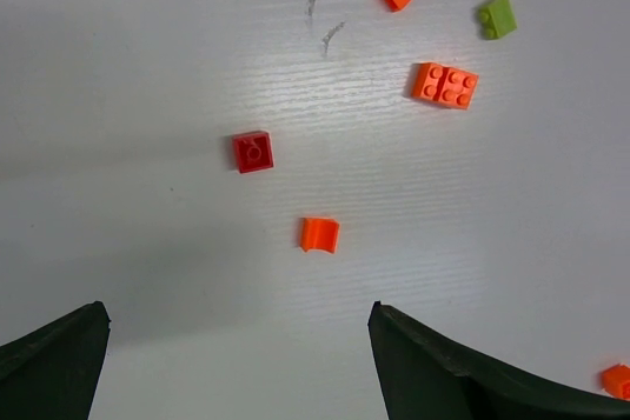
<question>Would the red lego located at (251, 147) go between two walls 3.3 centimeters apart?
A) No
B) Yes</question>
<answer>B)</answer>
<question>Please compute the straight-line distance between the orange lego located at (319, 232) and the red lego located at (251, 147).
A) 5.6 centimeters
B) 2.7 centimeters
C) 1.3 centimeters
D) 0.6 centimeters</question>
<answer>A)</answer>
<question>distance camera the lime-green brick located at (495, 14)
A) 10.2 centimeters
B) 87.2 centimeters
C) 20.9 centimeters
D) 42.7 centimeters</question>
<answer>C)</answer>
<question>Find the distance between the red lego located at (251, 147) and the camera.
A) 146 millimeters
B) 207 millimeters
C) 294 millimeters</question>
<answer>B)</answer>
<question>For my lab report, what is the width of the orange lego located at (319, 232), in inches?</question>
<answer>0.7 inches</answer>
